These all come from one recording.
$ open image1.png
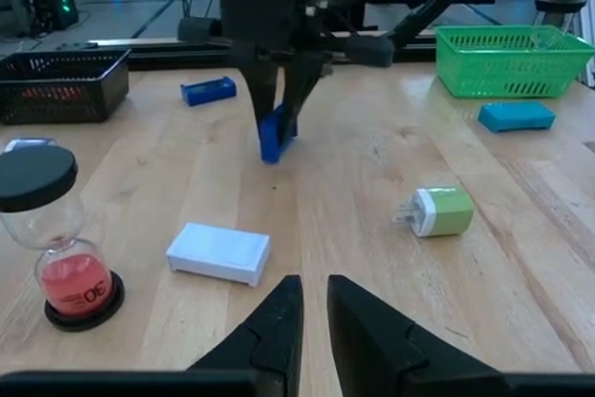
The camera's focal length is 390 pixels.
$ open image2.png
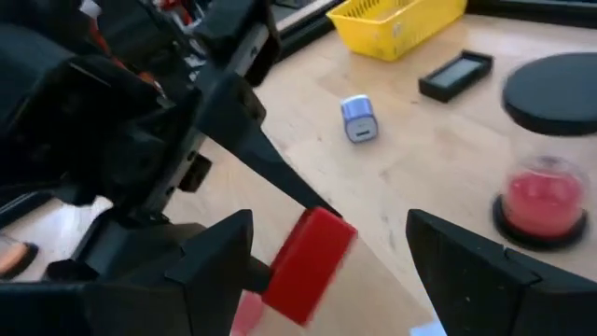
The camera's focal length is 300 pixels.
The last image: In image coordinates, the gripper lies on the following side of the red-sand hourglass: left.
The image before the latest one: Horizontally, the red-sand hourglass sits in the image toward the left.
